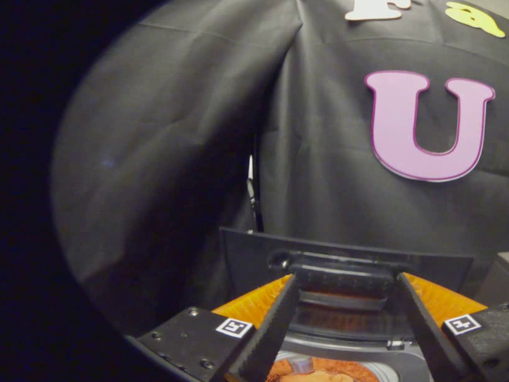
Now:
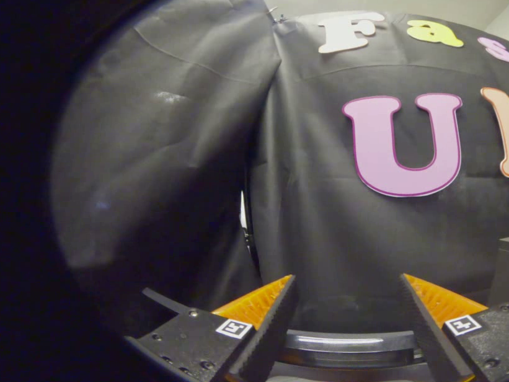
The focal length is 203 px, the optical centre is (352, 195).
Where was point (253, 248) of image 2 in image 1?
[258, 216]
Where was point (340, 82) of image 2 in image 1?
[366, 51]
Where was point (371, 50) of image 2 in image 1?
[404, 23]
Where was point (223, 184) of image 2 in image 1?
[231, 155]
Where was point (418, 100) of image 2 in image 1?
[449, 83]
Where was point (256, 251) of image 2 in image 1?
[262, 220]
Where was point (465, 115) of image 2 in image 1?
[496, 109]
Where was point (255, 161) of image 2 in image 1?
[266, 127]
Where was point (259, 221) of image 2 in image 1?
[267, 190]
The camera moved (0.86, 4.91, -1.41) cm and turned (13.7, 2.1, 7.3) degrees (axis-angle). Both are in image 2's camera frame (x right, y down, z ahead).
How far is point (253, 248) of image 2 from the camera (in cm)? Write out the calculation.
Match in image 1: (258, 216)
Lens distortion: too large to triangulate
Depth by eye ≈ 42.2 cm
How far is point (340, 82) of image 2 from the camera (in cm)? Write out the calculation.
Match in image 1: (366, 51)
Lens distortion: too large to triangulate
Depth by eye ≈ 50.4 cm
